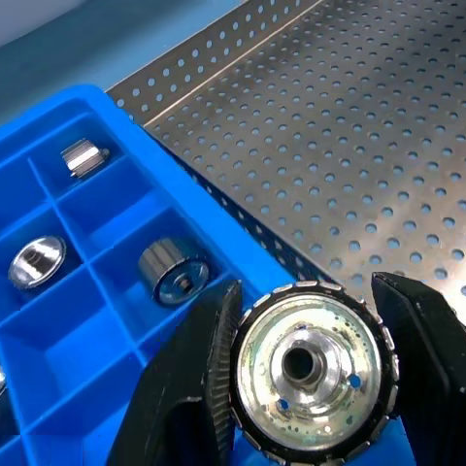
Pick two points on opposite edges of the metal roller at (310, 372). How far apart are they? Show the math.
Real size ≈ 3.4 cm
Endpoints: (232, 372), (396, 372)
Size in the image = 396 − 232 = 164 px
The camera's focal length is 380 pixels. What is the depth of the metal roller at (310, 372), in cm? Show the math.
Depth = focal length × real size / size in the image = 380 × 3.4 / 164 = 7.9 cm
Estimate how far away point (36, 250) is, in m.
0.209
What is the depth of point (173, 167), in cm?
18.6
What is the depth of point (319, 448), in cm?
7.5
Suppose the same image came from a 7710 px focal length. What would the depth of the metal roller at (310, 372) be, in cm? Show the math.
Depth = focal length × real size / size in the image = 7710 × 3.4 / 164 = 159.8 cm
